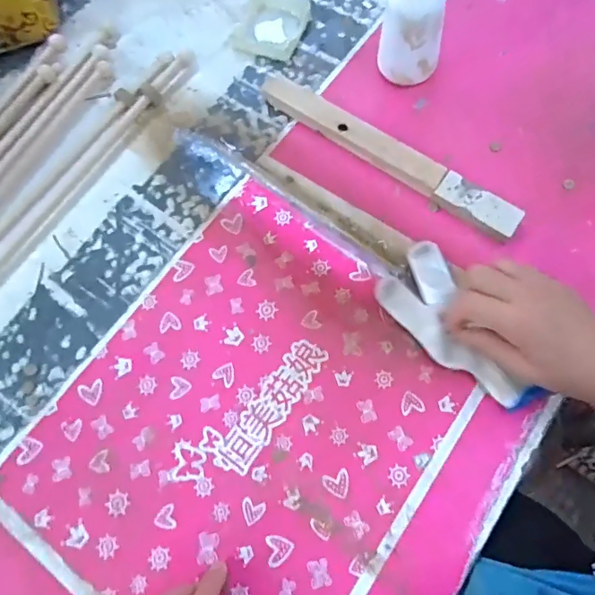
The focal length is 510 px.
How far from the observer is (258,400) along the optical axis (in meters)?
0.44

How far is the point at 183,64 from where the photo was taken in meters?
0.55

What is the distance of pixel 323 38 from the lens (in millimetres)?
566

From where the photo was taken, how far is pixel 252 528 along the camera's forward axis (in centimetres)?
40.4

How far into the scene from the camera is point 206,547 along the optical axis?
1.315ft

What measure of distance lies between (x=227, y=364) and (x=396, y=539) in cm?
19.7

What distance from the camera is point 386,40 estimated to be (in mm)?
498

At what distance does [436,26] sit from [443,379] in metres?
0.33

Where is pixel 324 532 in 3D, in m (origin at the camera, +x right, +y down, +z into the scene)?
(0.021, 0.183, 0.399)

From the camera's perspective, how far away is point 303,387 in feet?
1.44

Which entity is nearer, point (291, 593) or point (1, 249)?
point (291, 593)

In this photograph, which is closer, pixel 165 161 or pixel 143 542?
pixel 143 542

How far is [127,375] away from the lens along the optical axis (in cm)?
45.3

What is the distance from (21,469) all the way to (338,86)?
47.4 centimetres

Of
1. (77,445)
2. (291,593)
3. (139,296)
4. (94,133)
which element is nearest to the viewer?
(291,593)

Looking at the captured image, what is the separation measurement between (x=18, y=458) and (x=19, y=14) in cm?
45.0

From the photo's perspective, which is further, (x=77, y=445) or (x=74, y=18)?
(x=74, y=18)

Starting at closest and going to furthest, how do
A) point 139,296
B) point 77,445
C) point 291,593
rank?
point 291,593
point 77,445
point 139,296

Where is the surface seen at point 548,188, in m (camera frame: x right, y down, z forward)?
(0.245, -0.106, 0.488)

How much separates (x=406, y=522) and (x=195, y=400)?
0.20m

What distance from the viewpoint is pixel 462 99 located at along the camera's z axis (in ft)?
1.73

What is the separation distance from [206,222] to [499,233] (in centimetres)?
27.7

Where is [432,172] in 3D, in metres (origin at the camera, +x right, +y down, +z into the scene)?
(0.128, -0.119, 0.477)
